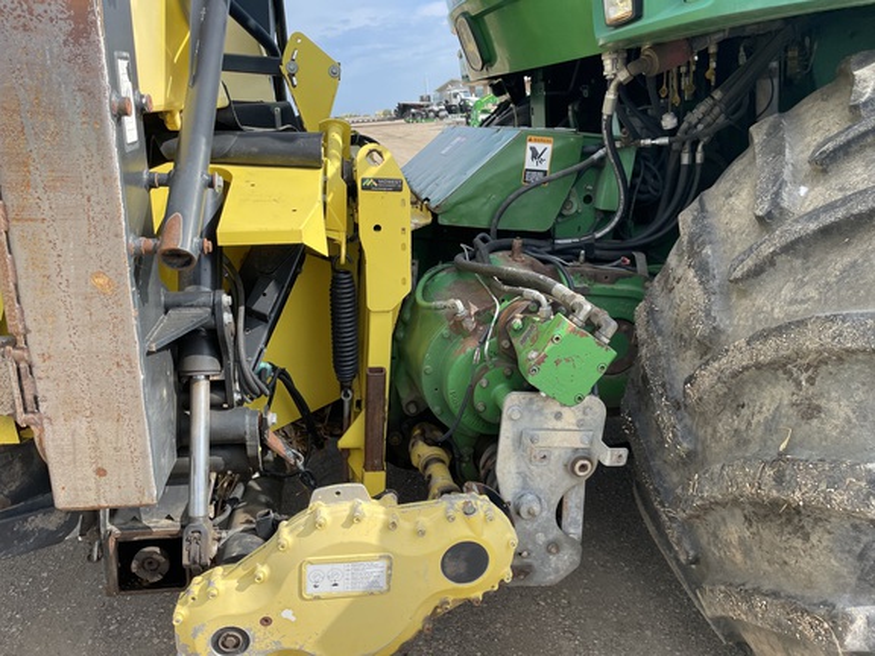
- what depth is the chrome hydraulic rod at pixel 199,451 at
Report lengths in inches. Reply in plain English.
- From the lens, the chrome hydraulic rod at pixel 199,451 is about 82.6 in away.
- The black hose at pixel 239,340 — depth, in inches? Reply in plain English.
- In this image, the depth of the black hose at pixel 239,340 is roughly 88.3 in.
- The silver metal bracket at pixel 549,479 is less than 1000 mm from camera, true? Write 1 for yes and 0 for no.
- 0
